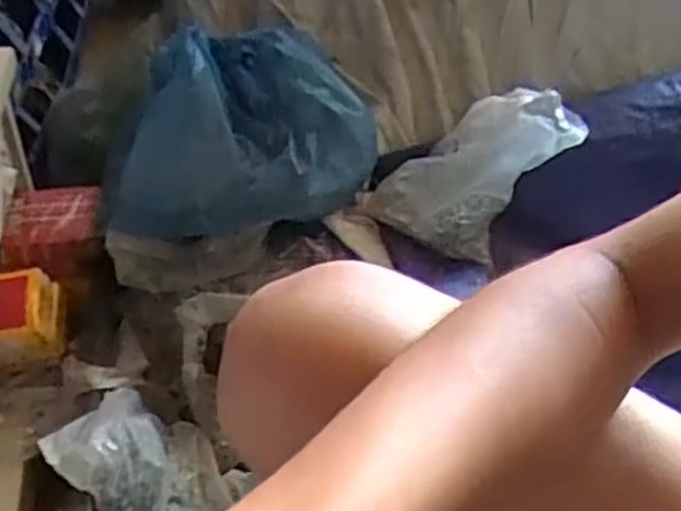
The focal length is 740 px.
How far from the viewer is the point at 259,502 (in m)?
0.20

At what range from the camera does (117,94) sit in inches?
38.86

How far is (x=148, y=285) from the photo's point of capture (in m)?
0.75

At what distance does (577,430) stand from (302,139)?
1.764 ft

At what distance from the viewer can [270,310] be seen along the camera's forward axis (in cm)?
33.3

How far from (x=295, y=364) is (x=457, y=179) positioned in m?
0.51

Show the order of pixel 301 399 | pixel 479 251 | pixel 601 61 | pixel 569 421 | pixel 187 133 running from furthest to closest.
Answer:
pixel 601 61, pixel 479 251, pixel 187 133, pixel 301 399, pixel 569 421

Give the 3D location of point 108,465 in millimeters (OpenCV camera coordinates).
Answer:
(-187, 169, 600)

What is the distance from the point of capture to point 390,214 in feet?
2.68

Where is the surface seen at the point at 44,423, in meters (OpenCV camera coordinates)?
(-0.306, 0.174, 0.773)

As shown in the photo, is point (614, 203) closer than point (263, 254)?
No

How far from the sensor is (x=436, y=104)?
972 mm

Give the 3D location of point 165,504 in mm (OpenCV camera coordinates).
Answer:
(-148, 210, 630)

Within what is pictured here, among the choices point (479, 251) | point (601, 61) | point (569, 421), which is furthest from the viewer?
point (601, 61)

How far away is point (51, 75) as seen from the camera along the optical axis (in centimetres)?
124.3

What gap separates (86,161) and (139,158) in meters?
0.33

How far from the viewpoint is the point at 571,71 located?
1035mm

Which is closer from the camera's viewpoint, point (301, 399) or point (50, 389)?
point (301, 399)

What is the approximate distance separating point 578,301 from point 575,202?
622mm

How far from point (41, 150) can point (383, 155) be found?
563mm

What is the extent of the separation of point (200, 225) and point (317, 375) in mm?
457

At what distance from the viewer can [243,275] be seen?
2.597ft

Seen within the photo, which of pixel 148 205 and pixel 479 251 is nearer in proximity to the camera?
pixel 148 205
